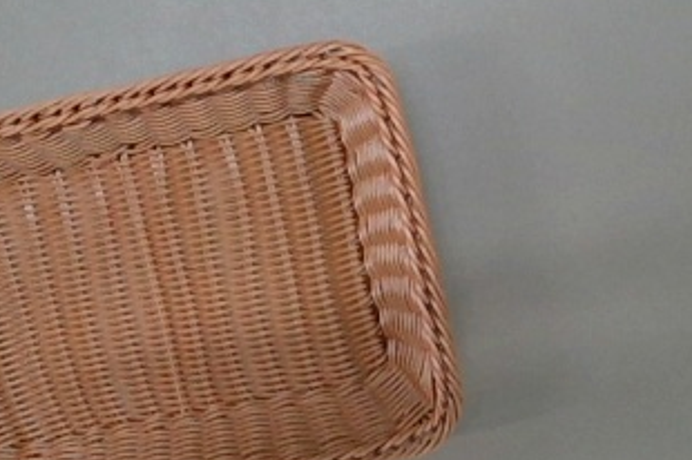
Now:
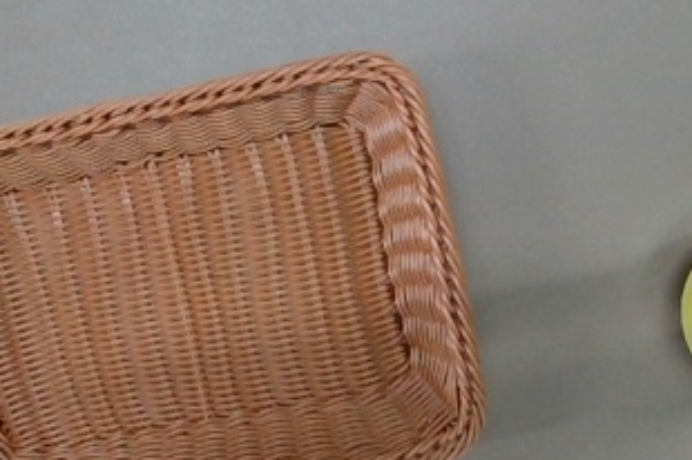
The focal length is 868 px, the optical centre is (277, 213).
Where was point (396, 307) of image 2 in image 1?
[372, 298]
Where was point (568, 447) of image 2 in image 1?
[547, 438]
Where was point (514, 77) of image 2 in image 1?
[490, 65]
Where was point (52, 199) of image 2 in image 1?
[24, 193]
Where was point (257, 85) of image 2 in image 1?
[227, 76]
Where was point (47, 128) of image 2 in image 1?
[16, 121]
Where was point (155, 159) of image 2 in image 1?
[127, 151]
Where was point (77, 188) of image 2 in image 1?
[49, 181]
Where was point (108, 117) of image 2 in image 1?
[77, 108]
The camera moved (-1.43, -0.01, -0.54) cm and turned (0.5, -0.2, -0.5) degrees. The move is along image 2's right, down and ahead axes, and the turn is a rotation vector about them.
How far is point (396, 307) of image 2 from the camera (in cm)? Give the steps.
Match in image 1: (372, 298)
Lens distortion: small
With the camera's turn undone = (372, 298) rotated by (-0.5, 0.2, 0.5) degrees = (374, 307)
Parallax in x = 374 - 396 = -22 px
Pixels from centre = 374 - 277 = 97 px
Depth = (focal length * move right - pixels from centre * move ahead) / parallax = (868 * (-1.43) - 97 * (-0.54)) / (-22) = (-1241.24 - (-52.38)) / (-22) = -1188.86 / (-22) = 54.0 cm
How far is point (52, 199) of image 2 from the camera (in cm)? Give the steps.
Match in image 1: (24, 193)
Lens distortion: small
With the camera's turn undone = (24, 193) rotated by (-0.5, 0.2, 0.5) degrees = (27, 198)
Parallax in x = 27 - 52 = -25 px
Pixels from centre = 27 - 277 = -250 px
Depth = (focal length * move right - pixels from centre * move ahead) / parallax = (868 * (-1.43) - (-250) * (-0.54)) / (-25) = (-1241.24 - 135) / (-25) = -1376.24 / (-25) = 55.0 cm
